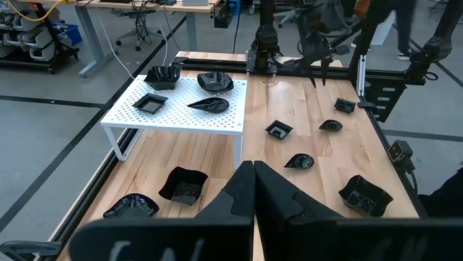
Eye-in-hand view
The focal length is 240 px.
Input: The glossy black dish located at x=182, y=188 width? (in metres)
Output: Approximately 0.083 m.
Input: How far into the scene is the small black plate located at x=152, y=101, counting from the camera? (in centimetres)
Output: Its depth is about 55.5 cm.
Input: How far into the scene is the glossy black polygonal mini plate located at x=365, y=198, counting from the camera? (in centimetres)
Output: About 50.7 cm from the camera.
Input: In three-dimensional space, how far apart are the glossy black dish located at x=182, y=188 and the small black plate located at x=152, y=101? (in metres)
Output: ~0.216 m
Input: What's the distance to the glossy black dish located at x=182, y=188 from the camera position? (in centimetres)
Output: The camera is 53.0 cm from the glossy black dish located at x=182, y=188.
